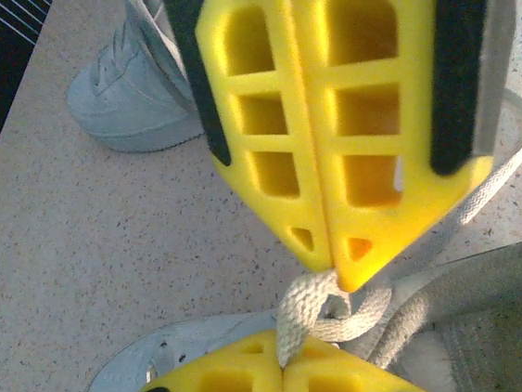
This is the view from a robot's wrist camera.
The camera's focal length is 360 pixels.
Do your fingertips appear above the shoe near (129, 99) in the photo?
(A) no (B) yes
A
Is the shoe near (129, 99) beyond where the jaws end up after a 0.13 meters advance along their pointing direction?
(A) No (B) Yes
B
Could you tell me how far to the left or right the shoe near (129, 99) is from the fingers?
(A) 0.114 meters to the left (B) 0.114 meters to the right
A
